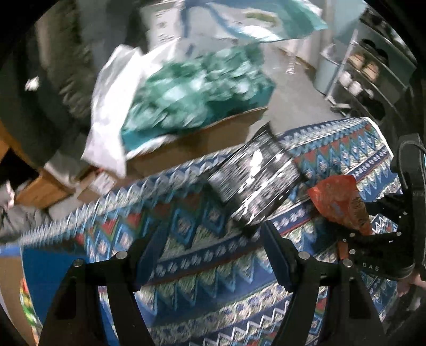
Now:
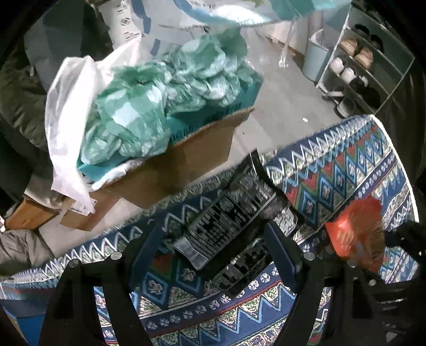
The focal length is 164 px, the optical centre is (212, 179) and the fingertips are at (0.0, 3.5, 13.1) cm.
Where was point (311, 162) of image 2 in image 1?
[309, 141]
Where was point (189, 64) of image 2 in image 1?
[222, 66]
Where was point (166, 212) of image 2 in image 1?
[202, 162]
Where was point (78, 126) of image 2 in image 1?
[123, 102]
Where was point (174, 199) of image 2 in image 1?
[207, 156]
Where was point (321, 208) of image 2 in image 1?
[319, 177]
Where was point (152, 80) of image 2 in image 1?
[193, 74]
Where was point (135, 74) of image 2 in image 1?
[178, 68]
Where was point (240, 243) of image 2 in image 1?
[257, 183]
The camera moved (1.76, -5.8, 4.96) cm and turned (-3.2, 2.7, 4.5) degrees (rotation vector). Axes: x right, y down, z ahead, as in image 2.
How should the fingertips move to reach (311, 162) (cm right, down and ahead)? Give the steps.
Match in image 1: (309, 141)
Lens distortion: too large to triangulate
Depth by eye ≈ 15.9 cm
Right of the camera ≈ 11.1 cm
Down from the camera ≈ -1.9 cm
From the fingertips = (right, down, depth) − fingertips = (11.1, -1.9, 15.9) − (0.0, 3.5, 13.1) = (11.1, -5.4, 2.8) cm
Would the fingertips close on that exact spot? no
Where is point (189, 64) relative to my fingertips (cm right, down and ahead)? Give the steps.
Match in image 1: (222, 66)
Lens distortion: too large to triangulate
Depth by eye ≈ 15.7 cm
Right of the camera ≈ -2.7 cm
Down from the camera ≈ -13.5 cm
From the fingertips = (right, down, depth) − fingertips = (-2.7, -13.5, 15.7) − (0.0, 3.5, 13.1) = (-2.7, -17.0, 2.6) cm
Would the fingertips close on that exact spot? no
